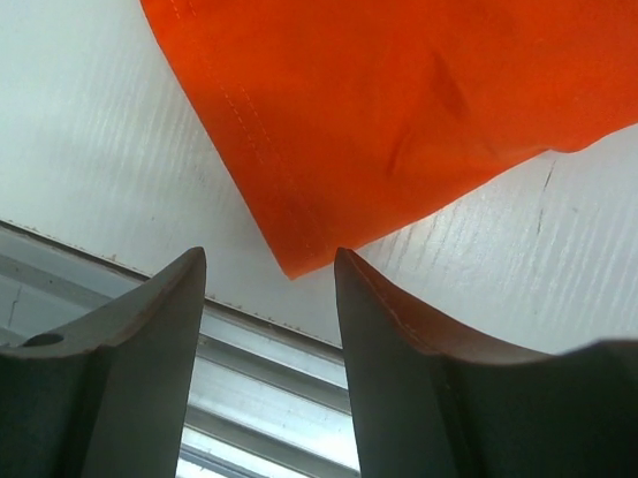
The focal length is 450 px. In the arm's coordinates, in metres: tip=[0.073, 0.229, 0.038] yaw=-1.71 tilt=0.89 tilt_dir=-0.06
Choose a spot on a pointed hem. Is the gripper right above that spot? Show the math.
Pointed hem: pixel (293, 265)
Spot straight below the gripper: (274, 253)
Gap right in the picture ≈ 0.007 m
Gap up in the picture ≈ -0.004 m
Picture right, in the arm's axes = (cos(yaw), sin(yaw)) = (cos(-1.71), sin(-1.71)) = (-0.139, -0.990)
Picture up, in the arm's axes = (-sin(yaw), cos(yaw)) = (0.990, -0.139)
Move = gap right × picture right + gap up × picture up = 0.007 × (-0.139, -0.990) + (-0.004) × (0.990, -0.139) = (-0.005, -0.006) m
Goal = tip + move = (0.073, 0.229) + (-0.005, -0.006) = (0.068, 0.223) m
Length of the move = √((-0.005)² + (-0.006)²) = 0.008 m
Lined up (within 0.02 m)? 0.008 < 0.02, so yes
